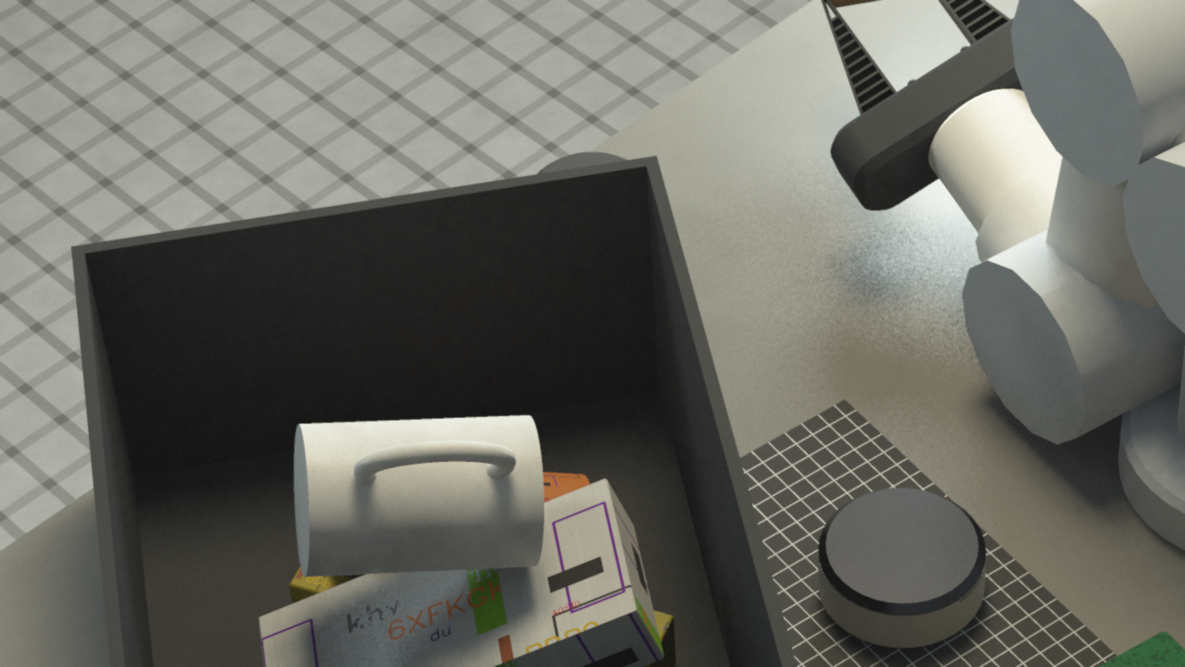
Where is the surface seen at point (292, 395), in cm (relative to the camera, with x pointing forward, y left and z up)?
(182.7, 15.9, -3.3)

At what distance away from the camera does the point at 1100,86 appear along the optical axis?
5.461ft

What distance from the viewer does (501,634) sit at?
1656mm

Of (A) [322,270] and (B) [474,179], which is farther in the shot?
(B) [474,179]

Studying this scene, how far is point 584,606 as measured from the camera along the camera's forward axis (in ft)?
5.407

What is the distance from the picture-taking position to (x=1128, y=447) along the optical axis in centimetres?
178.7

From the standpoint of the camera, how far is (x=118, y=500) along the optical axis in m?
1.681

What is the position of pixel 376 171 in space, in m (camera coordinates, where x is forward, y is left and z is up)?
(3.276, 0.206, 0.154)

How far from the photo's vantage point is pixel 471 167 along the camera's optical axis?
10.739 feet

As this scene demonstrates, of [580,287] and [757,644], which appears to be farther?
[580,287]

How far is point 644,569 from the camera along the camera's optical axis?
1.784 metres

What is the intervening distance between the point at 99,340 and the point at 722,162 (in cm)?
43.2

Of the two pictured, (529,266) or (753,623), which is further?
(529,266)

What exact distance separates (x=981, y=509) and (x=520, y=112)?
157.3 cm

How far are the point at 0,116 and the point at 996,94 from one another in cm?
170.2

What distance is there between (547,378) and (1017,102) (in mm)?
294

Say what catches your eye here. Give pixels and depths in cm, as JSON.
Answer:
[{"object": "box", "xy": [490, 607], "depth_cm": 167.2}, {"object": "mug", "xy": [418, 495], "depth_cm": 162.1}]

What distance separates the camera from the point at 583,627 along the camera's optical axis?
5.377 feet
